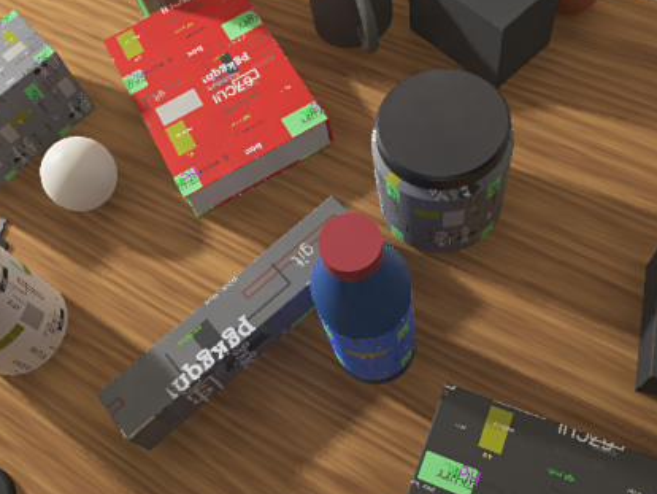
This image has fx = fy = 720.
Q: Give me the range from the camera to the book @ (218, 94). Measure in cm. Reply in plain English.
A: As far as I can tell, the book @ (218, 94) is 55.1 centimetres from the camera.
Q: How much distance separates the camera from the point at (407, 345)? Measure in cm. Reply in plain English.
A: The distance between the lens and the point at (407, 345) is 43.5 centimetres.
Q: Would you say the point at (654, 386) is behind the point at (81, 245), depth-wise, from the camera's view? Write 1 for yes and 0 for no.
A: 0
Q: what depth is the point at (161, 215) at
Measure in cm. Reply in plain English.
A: The z-distance from the camera to the point at (161, 215) is 55.2 centimetres.
